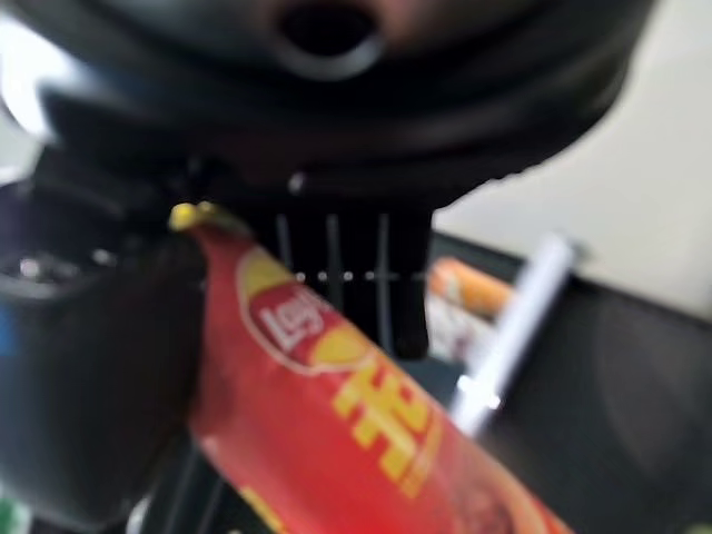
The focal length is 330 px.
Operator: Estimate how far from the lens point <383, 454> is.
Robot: Around 0.077 m.
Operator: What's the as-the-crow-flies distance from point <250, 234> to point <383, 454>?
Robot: Around 0.064 m.
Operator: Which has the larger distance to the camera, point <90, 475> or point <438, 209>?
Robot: Point <438, 209>.
